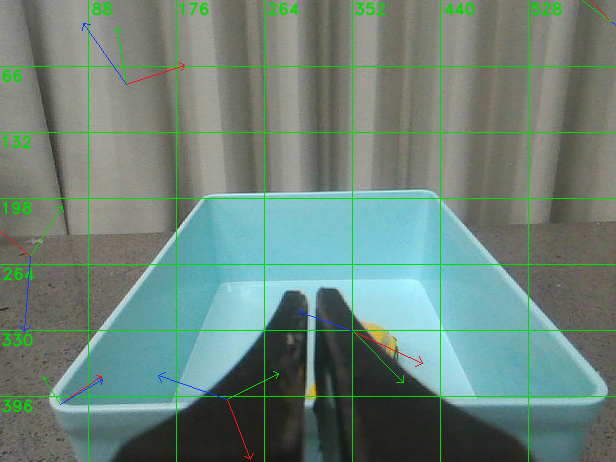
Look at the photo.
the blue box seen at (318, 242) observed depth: 51.2 cm.
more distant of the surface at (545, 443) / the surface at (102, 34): The surface at (102, 34).
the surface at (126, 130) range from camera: 64.7 cm.
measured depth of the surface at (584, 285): 52.1 cm.
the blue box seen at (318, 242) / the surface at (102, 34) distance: 38.5 cm.
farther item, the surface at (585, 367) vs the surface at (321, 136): The surface at (321, 136).
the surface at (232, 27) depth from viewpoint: 64.0 cm.
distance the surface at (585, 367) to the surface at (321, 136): 51.3 cm.
